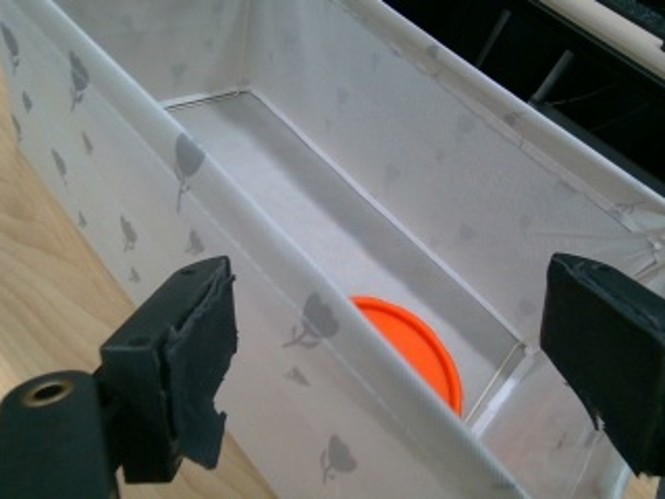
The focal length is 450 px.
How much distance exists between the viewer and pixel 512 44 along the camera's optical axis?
5.671 feet

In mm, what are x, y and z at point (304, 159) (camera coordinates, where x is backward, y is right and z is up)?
(-520, -31, 103)

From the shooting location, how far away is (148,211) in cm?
25.1

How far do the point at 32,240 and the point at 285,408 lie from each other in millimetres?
267

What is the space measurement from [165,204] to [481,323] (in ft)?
1.081

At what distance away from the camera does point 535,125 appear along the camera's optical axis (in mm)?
355

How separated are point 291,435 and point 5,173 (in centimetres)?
34.5

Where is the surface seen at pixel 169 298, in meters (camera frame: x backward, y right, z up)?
(-0.080, -0.028, -0.009)

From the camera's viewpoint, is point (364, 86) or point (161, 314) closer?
point (161, 314)

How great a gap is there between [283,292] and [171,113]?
387 millimetres

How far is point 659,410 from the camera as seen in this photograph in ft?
0.214

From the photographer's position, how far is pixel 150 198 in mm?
240

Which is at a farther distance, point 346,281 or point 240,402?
point 346,281

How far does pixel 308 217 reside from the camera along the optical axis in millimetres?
467

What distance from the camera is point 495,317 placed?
0.452 meters

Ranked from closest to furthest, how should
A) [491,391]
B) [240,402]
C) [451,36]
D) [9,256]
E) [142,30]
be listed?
[240,402] → [9,256] → [491,391] → [142,30] → [451,36]

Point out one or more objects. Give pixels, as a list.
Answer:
- orange disc [410, 350]

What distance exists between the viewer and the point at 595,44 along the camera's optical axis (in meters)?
0.908
